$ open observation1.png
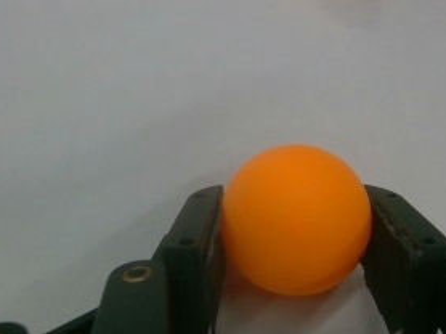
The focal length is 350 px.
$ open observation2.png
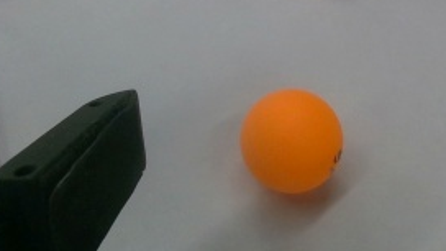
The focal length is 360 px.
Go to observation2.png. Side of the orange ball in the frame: right.
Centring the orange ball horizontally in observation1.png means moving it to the left.
